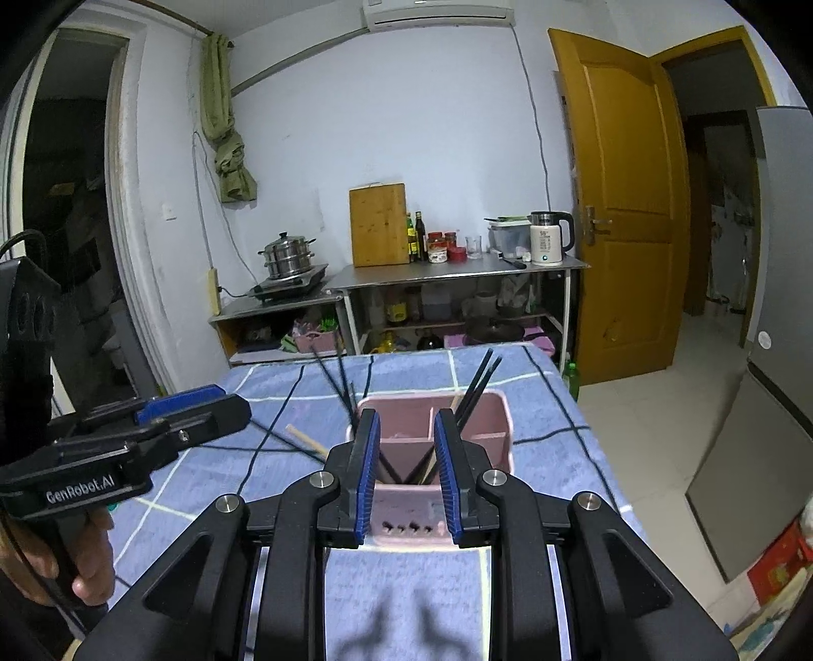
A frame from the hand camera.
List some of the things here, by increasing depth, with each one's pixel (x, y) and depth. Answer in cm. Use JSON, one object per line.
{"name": "white electric kettle", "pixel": [547, 248], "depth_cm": 119.3}
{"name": "green plastic bottle", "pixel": [571, 376], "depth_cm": 137.6}
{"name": "clear plastic container", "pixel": [512, 238], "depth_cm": 141.3}
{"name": "glass jar", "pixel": [437, 251], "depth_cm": 152.6}
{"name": "wooden cutting board", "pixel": [378, 213], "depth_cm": 156.7}
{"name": "clear plastic container", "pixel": [436, 298], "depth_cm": 164.3}
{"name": "glass jar", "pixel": [413, 294], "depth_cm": 166.4}
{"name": "clear plastic container", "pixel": [376, 309], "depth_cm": 166.8}
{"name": "dark glass bottle", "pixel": [429, 340], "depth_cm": 176.5}

